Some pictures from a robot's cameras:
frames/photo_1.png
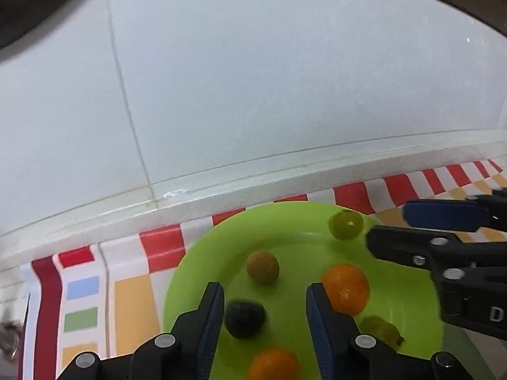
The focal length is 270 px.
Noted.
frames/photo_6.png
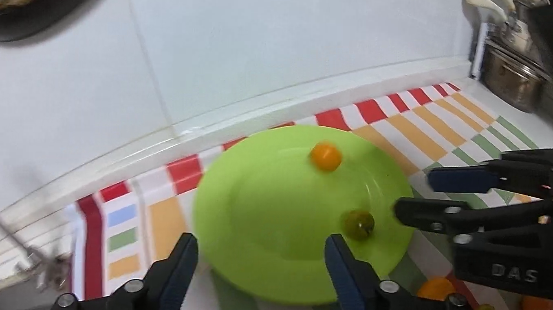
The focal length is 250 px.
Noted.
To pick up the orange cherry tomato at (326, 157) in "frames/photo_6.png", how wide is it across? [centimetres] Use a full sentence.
The orange cherry tomato at (326, 157) in "frames/photo_6.png" is roughly 3.5 cm across.

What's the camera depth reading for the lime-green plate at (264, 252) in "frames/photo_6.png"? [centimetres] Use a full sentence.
The distance between the lens and the lime-green plate at (264, 252) in "frames/photo_6.png" is 21.0 cm.

